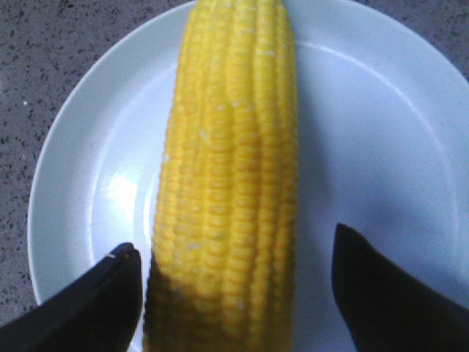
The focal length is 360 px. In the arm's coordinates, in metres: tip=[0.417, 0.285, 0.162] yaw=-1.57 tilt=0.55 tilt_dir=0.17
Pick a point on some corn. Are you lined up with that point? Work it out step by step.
Corn: at (220, 291)
Spot straight below the gripper: (241, 266)
Error right in the picture ≈ -0.005 m
Error up in the picture ≈ -0.006 m
Picture right, in the arm's axes = (cos(yaw), sin(yaw)) = (cos(-1.57), sin(-1.57)) = (0.001, -1.000)
Picture up, in the arm's axes = (-sin(yaw), cos(yaw)) = (1.000, 0.001)
Move = error right * picture right + error up * picture up = -0.005 * (0.001, -1.000) + (-0.006) * (1.000, 0.001) = (-0.006, 0.005) m
Goal = tip + move = (0.417, 0.285) + (-0.006, 0.005) = (0.411, 0.290) m
Distance to move = sqrt((-0.006)^2 + 0.005^2) = 0.008 m
Lined up (within 0.02 m)? 0.008 < 0.02, so yes
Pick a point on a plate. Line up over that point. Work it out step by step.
Plate: at (385, 100)
Spot straight below the gripper: (241, 266)
Error right in the picture ≈ 0.058 m
Error up in the picture ≈ 0.063 m
Picture right, in the arm's axes = (cos(yaw), sin(yaw)) = (cos(-1.57), sin(-1.57)) = (0.001, -1.000)
Picture up, in the arm's axes = (-sin(yaw), cos(yaw)) = (1.000, 0.001)
Move = error right * picture right + error up * picture up = 0.058 * (0.001, -1.000) + 0.063 * (1.000, 0.001) = (0.063, -0.058) m
Goal = tip + move = (0.417, 0.285) + (0.063, -0.058) = (0.480, 0.227) m
Distance to move = sqrt(0.063^2 + (-0.058)^2) = 0.086 m
Lined up already (within 0.02 m)? 0.086 >= 0.02, so no
